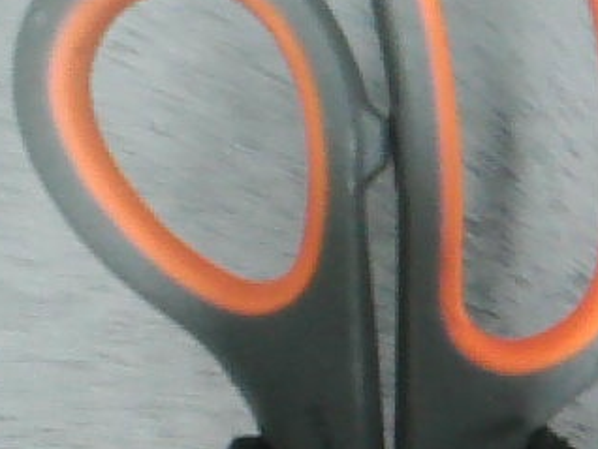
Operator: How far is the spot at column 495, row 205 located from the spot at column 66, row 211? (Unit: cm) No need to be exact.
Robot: roughly 13 centimeters
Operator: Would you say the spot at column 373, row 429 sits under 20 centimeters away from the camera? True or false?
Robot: true
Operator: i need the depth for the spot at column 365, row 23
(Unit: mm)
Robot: roughly 236 millimeters
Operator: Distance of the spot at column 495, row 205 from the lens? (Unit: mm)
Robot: roughly 226 millimeters
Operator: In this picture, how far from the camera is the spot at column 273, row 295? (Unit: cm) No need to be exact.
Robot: roughly 11 centimeters
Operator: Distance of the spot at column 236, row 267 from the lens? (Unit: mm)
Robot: roughly 251 millimeters
